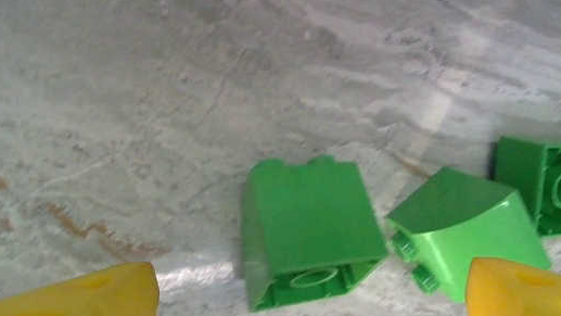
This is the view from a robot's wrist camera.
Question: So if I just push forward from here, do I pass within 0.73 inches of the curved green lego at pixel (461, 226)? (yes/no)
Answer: no

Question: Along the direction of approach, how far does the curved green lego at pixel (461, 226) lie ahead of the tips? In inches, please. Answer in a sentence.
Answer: In the gripper's forward direction, the gap from the tips to the curved green lego at pixel (461, 226) measures 1.2 inches.

